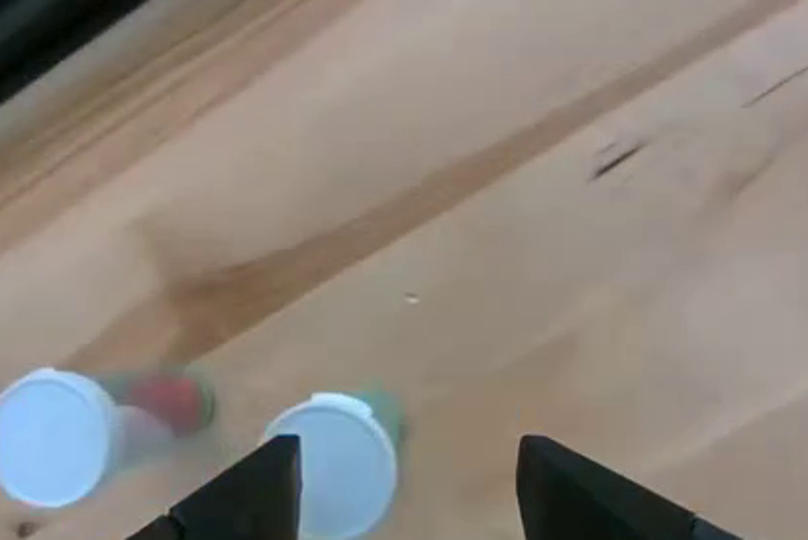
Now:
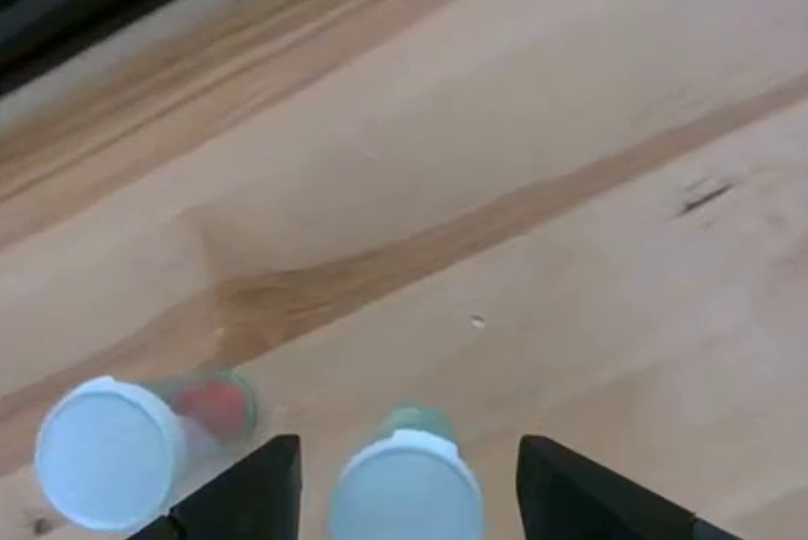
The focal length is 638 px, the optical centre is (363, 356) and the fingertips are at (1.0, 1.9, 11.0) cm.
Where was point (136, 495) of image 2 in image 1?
[78, 473]
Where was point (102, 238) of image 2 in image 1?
[62, 251]
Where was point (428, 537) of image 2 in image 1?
[340, 487]
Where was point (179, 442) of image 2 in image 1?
[117, 424]
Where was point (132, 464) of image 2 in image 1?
[71, 446]
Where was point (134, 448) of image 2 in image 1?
[73, 431]
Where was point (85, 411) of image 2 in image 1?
[28, 399]
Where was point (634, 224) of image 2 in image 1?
[553, 191]
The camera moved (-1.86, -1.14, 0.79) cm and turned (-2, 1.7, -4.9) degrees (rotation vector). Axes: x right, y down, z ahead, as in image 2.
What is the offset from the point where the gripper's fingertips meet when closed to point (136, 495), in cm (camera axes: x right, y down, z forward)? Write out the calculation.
Same point in image 1: (78, 473)
Lens distortion: small
With the camera's turn undone = (78, 473) rotated by (2, -1.7, 4.9) degrees = (48, 426)
Parallax in x = 48 - 136 = -88 px
Pixels from centre = 48 - 363 = -315 px
Depth = (focal length · move right - pixels from centre · move ahead) / parallax = (638 · (-1.86) - (-315) · 0.79) / (-88) = (-1186.68 - (-248.85)) / (-88) = -937.83 / (-88) = 10.7 cm
Right of the camera = (x - centre x) · depth / focal length = (136 - 363) · 10.7 / 638 = -3.8 cm
Down from the camera = (y - centre y) · depth / focal length = (495 - 356) · 10.7 / 638 = 2.3 cm
Offset = (right, down, depth) - fingertips = (-3.8, 2.3, 10.7) - (1.0, 1.9, 11.0) = (-4.8, 0.4, -0.3) cm
If I closed now, would that point be between the fingertips? maybe
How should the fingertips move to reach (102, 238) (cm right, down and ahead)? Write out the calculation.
Same point in image 1: (62, 251)
Lens distortion: small
With the camera's turn undone = (62, 251) rotated by (2, -1.7, 4.9) degrees = (48, 200)
Parallax in x = 48 - 102 = -54 px
Pixels from centre = 48 - 363 = -315 px
Depth = (focal length · move right - pixels from centre · move ahead) / parallax = (638 · (-1.86) - (-315) · 0.79) / (-54) = (-1186.68 - (-248.85)) / (-54) = -937.83 / (-54) = 17.4 cm
Right of the camera = (x - centre x) · depth / focal length = (102 - 363) · 17.4 / 638 = -7.1 cm
Down from the camera = (y - centre y) · depth / focal length = (238 - 356) · 17.4 / 638 = -3.2 cm
Offset = (right, down, depth) - fingertips = (-7.1, -3.2, 17.4) - (1.0, 1.9, 11.0) = (-8.1, -5.1, 6.4) cm
If I closed now, would that point be between the fingertips? no
